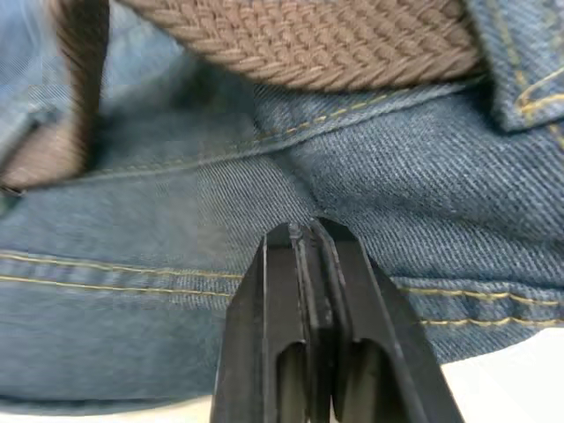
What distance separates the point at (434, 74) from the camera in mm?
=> about 73mm
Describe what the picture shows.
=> A black gripper reaches over blue denim clothing with yellow stitching and a brown woven belt, lying on a white surface.
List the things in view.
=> Denim garment, brown woven belt, black gripper, white surface
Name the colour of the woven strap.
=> Brown
